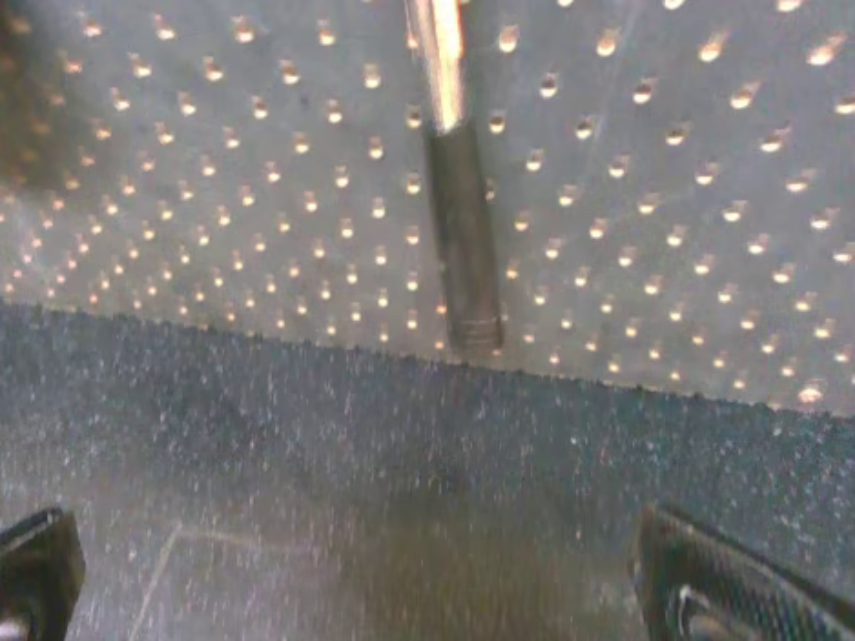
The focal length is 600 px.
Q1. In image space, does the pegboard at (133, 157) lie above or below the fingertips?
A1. above

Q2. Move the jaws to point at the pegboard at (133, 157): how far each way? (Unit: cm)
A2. left 8.8 / up 2.5

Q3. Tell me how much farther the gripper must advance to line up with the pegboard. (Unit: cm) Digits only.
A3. 15.8

